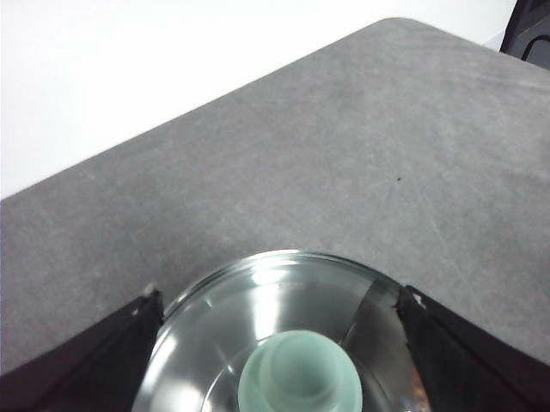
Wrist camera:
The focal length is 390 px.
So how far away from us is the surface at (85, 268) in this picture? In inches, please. ~15.2 in
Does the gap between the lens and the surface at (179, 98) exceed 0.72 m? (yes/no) no
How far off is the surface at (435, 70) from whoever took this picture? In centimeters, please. ~62.5 cm
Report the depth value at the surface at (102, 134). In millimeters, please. ~490 mm
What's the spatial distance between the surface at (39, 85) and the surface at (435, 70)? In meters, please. ~0.549 m
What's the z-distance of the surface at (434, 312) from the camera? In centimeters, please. ~10.0 cm
